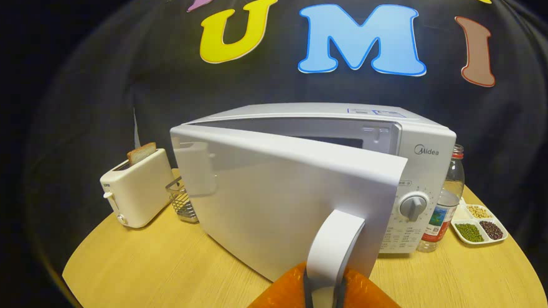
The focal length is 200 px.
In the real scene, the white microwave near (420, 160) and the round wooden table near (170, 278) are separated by 17.0 inches, point to point.
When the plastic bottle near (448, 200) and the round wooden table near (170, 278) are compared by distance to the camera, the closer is the plastic bottle.
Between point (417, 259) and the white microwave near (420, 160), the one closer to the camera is the white microwave near (420, 160).
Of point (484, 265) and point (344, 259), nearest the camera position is point (344, 259).
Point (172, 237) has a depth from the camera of 14.9 inches.
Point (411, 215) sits 7.8 inches from the camera.
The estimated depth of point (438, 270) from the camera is 7.2 inches.
